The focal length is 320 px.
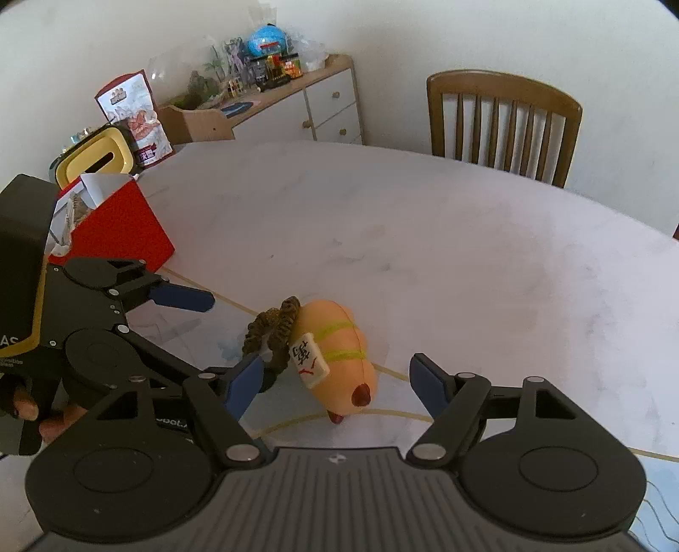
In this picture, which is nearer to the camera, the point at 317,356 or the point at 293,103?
the point at 317,356

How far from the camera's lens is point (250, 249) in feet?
1.07

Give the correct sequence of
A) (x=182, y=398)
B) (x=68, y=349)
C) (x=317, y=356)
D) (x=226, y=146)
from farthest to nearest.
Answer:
1. (x=226, y=146)
2. (x=317, y=356)
3. (x=68, y=349)
4. (x=182, y=398)

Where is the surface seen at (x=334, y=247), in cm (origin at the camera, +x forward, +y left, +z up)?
(30.5, 0.2, 3.5)

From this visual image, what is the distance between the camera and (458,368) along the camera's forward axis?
0.664ft

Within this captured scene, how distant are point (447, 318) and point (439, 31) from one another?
3.064ft

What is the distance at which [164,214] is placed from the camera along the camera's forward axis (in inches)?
16.88

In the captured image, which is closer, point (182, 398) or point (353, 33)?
point (182, 398)

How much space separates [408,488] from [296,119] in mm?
875

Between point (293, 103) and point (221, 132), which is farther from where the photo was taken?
point (293, 103)

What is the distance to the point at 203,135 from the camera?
629 mm

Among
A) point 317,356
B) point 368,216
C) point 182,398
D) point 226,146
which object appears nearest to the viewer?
point 182,398

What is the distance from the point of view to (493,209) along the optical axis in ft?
1.00

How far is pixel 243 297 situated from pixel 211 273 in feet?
0.20

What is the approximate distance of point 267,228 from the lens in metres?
0.35

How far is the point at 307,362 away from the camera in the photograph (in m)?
0.18

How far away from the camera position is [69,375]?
0.323 ft

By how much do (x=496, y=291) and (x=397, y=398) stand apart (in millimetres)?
121

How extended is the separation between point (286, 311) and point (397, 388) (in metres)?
0.09

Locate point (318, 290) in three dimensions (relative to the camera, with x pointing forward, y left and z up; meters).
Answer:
(0.272, 0.015, -0.006)

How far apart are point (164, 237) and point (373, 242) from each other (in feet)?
0.79

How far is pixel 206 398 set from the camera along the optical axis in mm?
76

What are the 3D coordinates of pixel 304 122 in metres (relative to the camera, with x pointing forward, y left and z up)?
(0.803, 0.088, 0.448)
